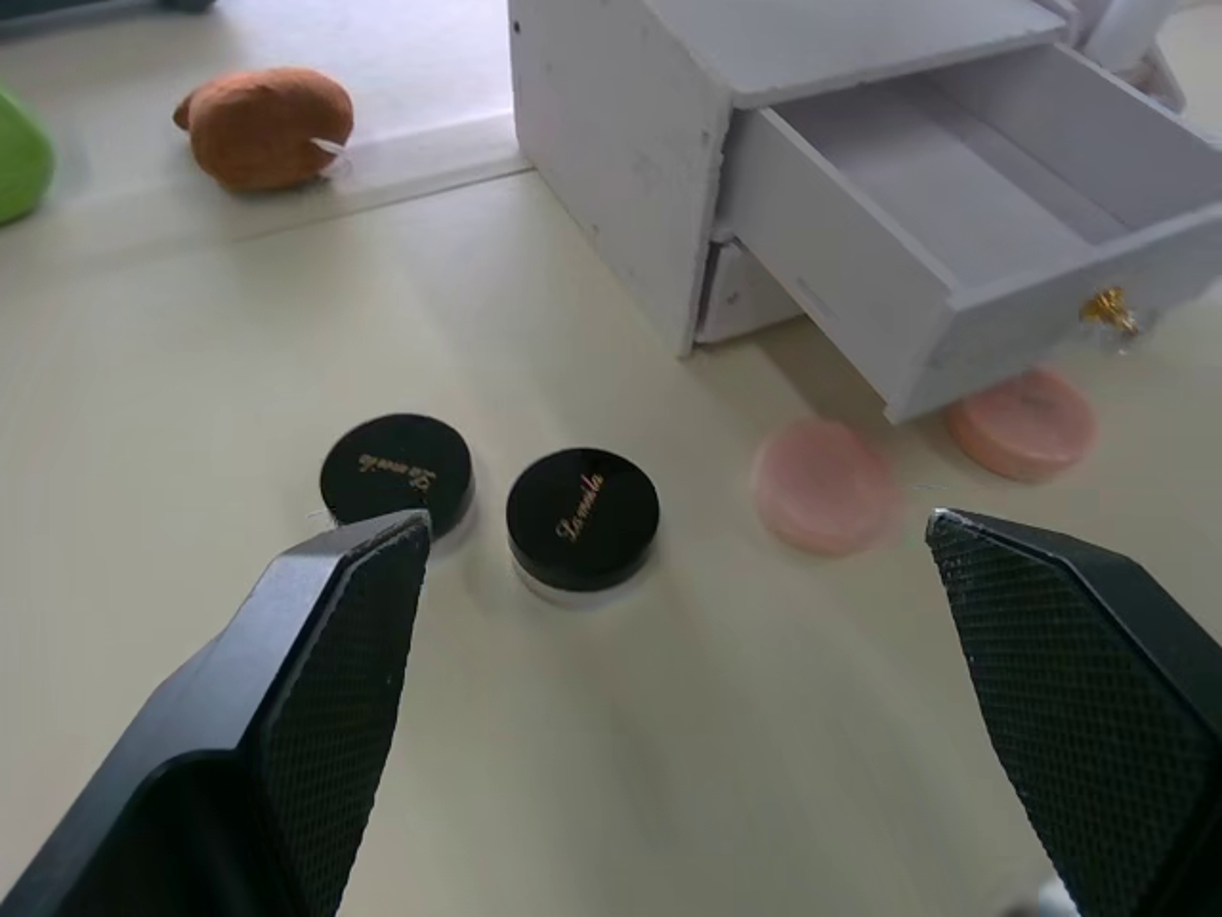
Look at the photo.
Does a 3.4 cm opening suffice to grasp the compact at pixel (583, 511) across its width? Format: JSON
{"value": false}

